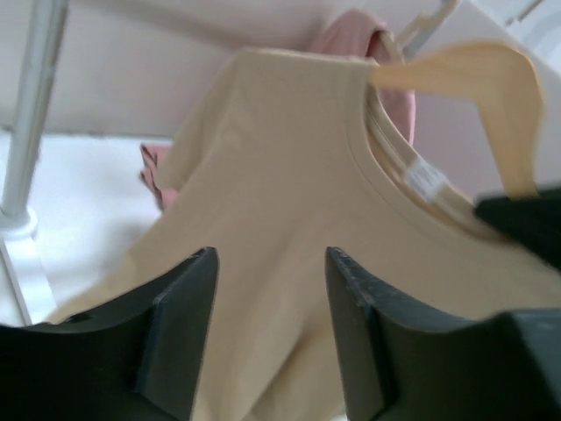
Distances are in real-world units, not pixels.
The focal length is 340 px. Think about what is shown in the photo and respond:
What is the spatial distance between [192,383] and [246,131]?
11.50 inches

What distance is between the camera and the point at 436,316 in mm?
73

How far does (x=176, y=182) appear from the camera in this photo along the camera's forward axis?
432 millimetres

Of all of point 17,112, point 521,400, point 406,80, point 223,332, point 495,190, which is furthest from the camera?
point 495,190

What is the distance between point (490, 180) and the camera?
0.634 meters

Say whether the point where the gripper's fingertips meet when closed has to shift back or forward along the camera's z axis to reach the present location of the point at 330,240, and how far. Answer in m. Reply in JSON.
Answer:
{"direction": "forward", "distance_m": 0.189}

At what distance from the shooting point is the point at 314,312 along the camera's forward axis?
346mm

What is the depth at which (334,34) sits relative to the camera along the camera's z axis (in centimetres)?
67.1

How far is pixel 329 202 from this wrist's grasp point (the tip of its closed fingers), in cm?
19.5

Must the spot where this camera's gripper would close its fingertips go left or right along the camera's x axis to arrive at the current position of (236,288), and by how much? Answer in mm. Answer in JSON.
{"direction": "left", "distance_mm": 46}

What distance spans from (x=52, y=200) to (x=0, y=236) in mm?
97

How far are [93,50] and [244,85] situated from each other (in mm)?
304

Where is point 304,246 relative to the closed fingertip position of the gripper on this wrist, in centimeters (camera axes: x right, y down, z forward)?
(2.8, 1.5, 19.9)

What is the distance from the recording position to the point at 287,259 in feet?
1.169

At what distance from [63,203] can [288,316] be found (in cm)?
37.6

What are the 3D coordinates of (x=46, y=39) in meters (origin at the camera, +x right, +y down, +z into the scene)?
(-0.188, -0.140, 0.270)

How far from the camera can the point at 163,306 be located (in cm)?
8.3

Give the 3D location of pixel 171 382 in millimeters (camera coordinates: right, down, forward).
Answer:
(-29, 43, 88)

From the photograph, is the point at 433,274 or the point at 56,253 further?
the point at 56,253

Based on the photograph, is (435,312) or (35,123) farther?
(35,123)

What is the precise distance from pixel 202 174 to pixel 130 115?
0.351 m

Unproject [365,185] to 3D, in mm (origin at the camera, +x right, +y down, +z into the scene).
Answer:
(77, -28, 318)

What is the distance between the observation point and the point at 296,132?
339mm

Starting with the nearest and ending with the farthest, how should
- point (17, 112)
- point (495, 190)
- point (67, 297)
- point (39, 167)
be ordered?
point (17, 112) → point (67, 297) → point (39, 167) → point (495, 190)

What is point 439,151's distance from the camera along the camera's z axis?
68.9 centimetres

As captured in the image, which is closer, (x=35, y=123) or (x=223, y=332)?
(x=35, y=123)

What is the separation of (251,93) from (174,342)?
1.023 feet
